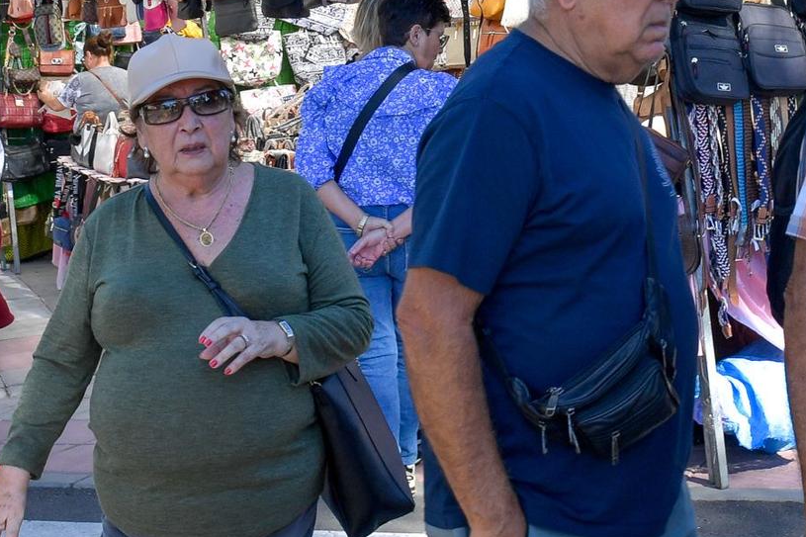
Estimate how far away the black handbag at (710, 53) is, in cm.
605.5
